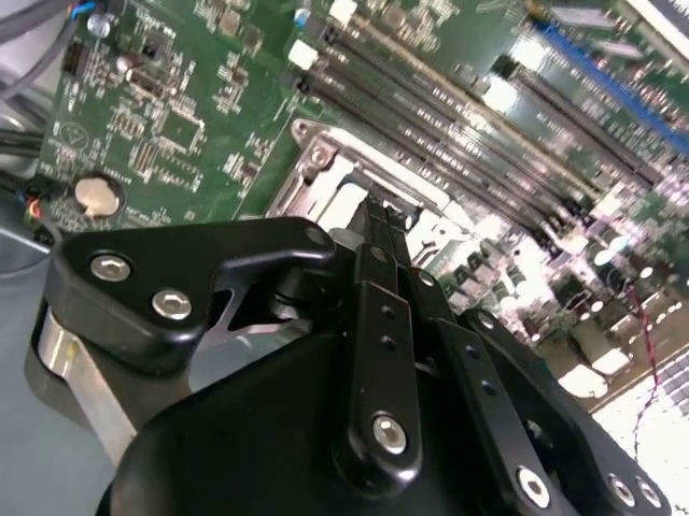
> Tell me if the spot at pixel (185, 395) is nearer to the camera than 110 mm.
Yes.
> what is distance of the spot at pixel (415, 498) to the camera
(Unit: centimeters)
6.2
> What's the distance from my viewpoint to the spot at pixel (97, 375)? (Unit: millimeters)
67
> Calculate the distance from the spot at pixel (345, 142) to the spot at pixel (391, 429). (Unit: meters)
0.146
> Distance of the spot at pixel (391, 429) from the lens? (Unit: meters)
0.064
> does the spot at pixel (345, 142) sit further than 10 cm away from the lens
Yes.
